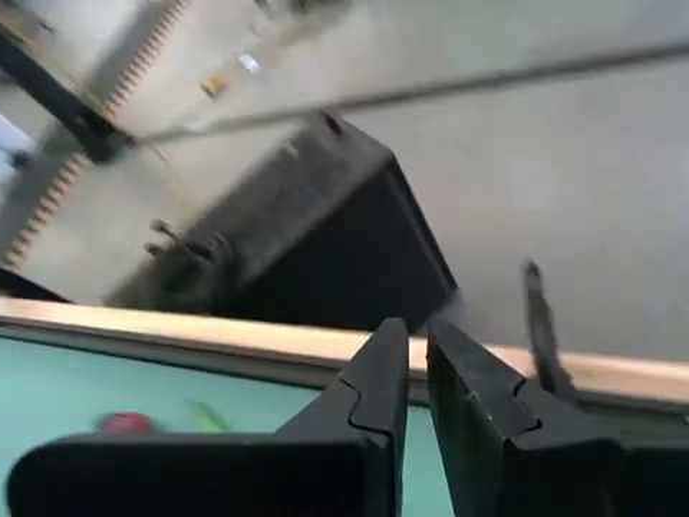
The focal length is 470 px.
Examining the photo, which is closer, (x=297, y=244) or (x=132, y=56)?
(x=297, y=244)

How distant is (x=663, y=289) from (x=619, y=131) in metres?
0.524

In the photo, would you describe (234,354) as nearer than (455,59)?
Yes

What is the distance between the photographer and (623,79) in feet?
4.544

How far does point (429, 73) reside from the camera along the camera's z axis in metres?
1.760

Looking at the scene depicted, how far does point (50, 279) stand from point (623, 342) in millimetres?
2126

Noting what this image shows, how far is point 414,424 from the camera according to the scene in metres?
0.283

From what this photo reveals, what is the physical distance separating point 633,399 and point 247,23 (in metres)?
2.754

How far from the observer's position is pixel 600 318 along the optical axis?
1052mm

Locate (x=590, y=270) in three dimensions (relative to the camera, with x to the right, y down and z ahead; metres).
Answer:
(0.620, 0.031, 1.122)

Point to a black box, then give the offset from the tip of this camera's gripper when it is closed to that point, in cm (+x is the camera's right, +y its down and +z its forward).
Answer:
(310, 229), offset (-7.4, -7.0, 70.1)

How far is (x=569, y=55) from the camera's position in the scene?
5.008ft

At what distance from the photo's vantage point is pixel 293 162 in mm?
912

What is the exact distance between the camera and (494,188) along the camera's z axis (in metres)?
1.371

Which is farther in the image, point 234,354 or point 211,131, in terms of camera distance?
point 211,131

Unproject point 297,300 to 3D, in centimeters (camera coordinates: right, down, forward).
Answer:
(-8.7, 8.1, 88.8)

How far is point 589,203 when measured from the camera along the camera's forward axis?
121.9cm

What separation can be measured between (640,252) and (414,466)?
108.4cm
